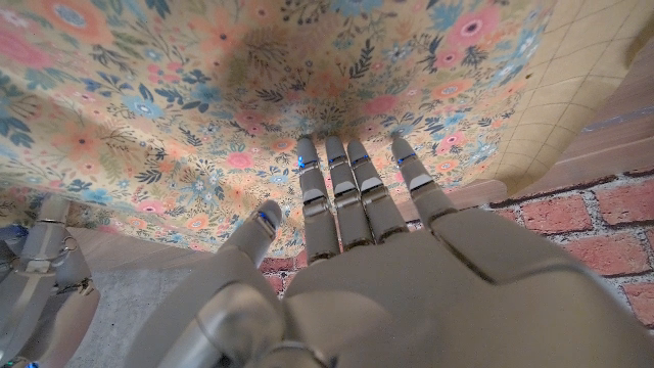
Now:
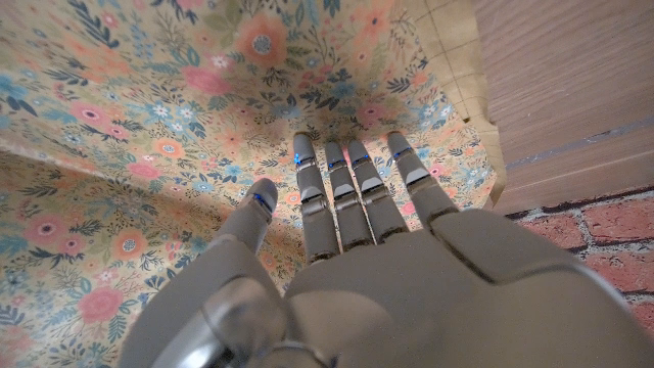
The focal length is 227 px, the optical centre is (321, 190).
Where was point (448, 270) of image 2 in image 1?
on the gripper
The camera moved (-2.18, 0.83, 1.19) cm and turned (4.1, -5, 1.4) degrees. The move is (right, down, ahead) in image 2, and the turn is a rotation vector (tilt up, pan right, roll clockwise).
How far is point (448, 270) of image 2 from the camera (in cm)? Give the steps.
Match in image 1: it moves with the camera, so can't triangulate
Depth ≈ 5.8 cm
